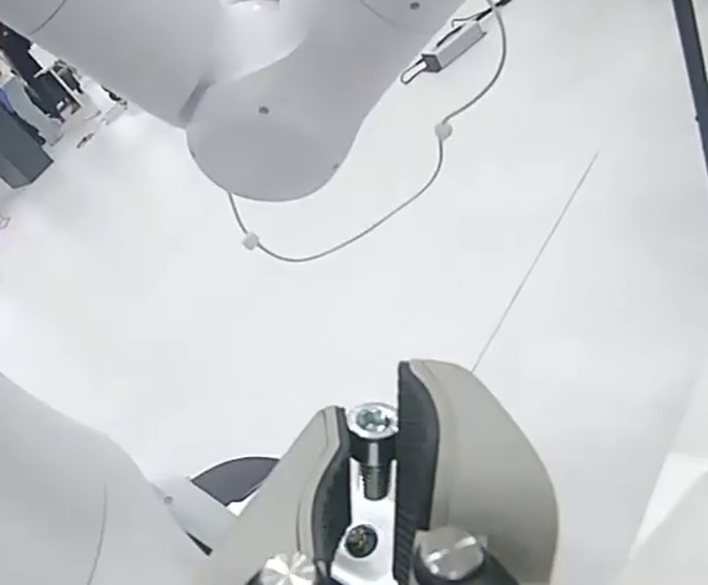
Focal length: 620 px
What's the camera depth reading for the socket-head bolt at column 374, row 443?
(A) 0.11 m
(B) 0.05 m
(A) 0.11 m
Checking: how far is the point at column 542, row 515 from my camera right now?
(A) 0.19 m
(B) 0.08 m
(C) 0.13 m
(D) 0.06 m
(B) 0.08 m
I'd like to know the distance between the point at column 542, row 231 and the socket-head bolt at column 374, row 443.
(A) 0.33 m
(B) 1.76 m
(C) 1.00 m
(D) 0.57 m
(B) 1.76 m
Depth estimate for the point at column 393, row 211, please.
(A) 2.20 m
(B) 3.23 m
(A) 2.20 m
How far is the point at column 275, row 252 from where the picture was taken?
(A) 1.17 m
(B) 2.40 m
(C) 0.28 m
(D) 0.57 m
(B) 2.40 m
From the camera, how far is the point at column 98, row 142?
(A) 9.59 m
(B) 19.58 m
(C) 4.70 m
(C) 4.70 m
